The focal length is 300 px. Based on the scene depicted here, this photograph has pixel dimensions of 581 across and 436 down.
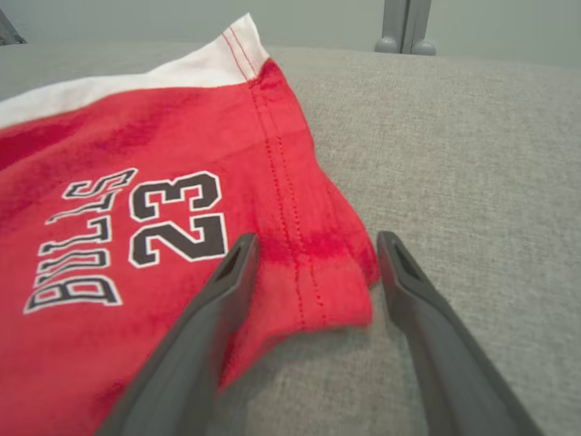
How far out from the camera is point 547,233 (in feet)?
0.350

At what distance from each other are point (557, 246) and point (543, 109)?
97 mm

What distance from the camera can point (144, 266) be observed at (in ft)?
0.323

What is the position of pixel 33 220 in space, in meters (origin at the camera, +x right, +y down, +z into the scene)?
(-0.094, 0.001, 0.112)

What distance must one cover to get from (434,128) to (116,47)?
0.299 metres

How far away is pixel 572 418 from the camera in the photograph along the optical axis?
0.073 metres

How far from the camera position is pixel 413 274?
0.286 ft

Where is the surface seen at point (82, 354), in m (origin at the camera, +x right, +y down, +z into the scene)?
(-0.056, 0.037, 0.083)

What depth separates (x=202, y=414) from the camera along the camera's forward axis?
0.065 m

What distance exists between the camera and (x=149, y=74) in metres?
0.149

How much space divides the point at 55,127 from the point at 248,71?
8.8 centimetres

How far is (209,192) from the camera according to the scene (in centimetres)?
11.4

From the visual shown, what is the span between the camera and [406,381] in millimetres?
85

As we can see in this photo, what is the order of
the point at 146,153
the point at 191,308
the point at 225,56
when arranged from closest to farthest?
the point at 191,308 → the point at 146,153 → the point at 225,56

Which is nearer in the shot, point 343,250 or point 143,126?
point 343,250

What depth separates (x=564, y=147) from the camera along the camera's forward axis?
0.439ft

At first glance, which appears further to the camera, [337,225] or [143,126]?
[143,126]

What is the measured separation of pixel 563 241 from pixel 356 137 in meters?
0.097

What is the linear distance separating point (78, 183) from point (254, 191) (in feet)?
0.230

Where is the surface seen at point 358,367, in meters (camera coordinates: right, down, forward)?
(0.020, 0.045, 0.089)

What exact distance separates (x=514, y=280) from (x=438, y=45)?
0.525 meters

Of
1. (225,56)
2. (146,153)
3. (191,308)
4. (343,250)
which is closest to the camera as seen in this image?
(191,308)

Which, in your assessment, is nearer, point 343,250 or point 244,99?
point 343,250
